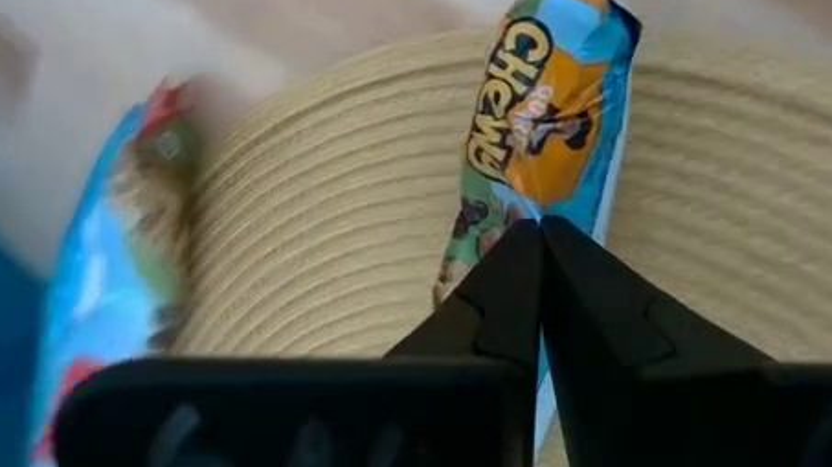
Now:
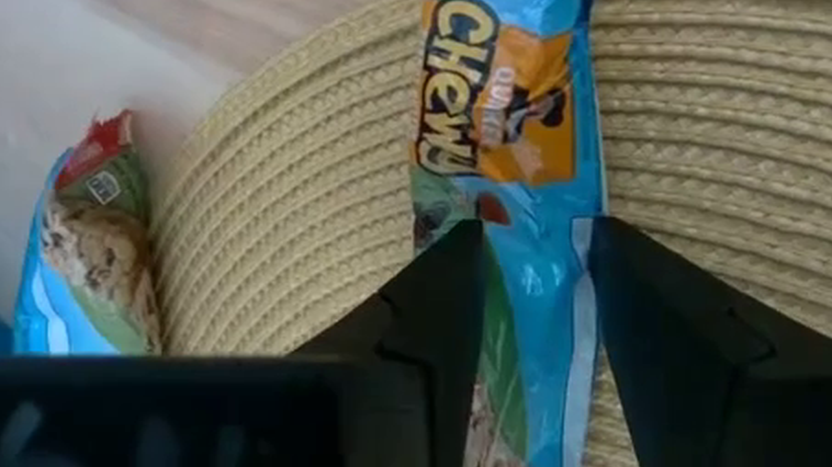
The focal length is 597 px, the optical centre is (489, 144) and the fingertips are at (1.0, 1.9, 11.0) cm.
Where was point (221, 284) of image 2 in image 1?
[255, 245]
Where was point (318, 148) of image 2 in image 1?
[370, 145]
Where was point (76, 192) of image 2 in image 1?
[148, 145]
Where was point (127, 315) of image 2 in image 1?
[165, 262]
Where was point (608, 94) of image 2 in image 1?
[632, 149]
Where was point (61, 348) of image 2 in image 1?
[97, 283]
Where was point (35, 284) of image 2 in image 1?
[90, 222]
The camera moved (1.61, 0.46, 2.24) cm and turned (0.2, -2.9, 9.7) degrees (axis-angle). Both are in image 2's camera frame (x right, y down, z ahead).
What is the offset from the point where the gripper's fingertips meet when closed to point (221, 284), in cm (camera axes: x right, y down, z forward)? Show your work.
In image 1: (255, 245)
Lens distortion: small
Corrected for the turn = (255, 245) rotated by (-0.2, 2.9, -9.7) degrees = (309, 280)
Disparity in x = 309 − 221 = 88 px
Pixels from centre = 309 − 489 = -180 px
Depth = (focal length × move right − pixels from centre × move ahead) ÷ disparity = (597 × 1.61 − (-180) × 2.24) ÷ 88 = (961.17 − (-403.2)) ÷ 88 = 1364.37 ÷ 88 = 15.5 cm
Right of the camera = (x − centre x) × depth ÷ focal length = (221 − 489) × 15.5 ÷ 597 = -7.0 cm
Down from the camera = (y − centre y) × depth ÷ focal length = (284 − 144) × 15.5 ÷ 597 = 3.6 cm
From the fingertips = (right, down, depth) − fingertips = (-7.0, 3.6, 15.5) − (1.0, 1.9, 11.0) = (-8.0, 1.7, 4.5) cm
If I closed now, would that point be between the fingertips? no
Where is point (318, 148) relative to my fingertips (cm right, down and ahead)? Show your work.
In image 1: (370, 145)
Lens distortion: small
Corrected for the turn = (370, 145) rotated by (-0.2, 2.9, -9.7) degrees = (403, 164)
Disparity in x = 403 − 318 = 85 px
Pixels from centre = 403 − 489 = -86 px
Depth = (focal length × move right − pixels from centre × move ahead) ÷ disparity = (597 × 1.61 − (-86) × 2.24) ÷ 85 = (961.17 − (-192.64)) ÷ 85 = 1153.81 ÷ 85 = 13.6 cm
Right of the camera = (x − centre x) × depth ÷ focal length = (318 − 489) × 13.6 ÷ 597 = -3.9 cm
Down from the camera = (y − centre y) × depth ÷ focal length = (148 − 144) × 13.6 ÷ 597 = 0.1 cm
From the fingertips = (right, down, depth) − fingertips = (-3.9, 0.1, 13.6) − (1.0, 1.9, 11.0) = (-4.9, -1.8, 2.6) cm
If I closed now, would that point be between the fingertips? no
